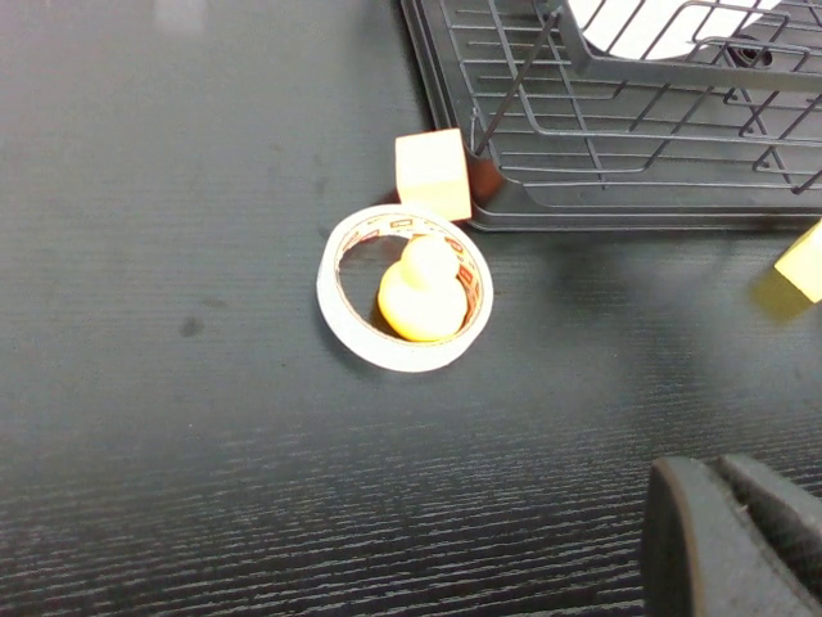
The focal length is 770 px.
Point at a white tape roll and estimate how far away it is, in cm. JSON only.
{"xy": [406, 221], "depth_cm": 44.3}
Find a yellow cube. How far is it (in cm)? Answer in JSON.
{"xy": [800, 264], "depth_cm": 50.6}
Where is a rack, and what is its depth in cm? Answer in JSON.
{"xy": [586, 138], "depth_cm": 48.9}
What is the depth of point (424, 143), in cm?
44.3
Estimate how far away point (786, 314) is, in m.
0.503
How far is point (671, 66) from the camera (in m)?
0.371
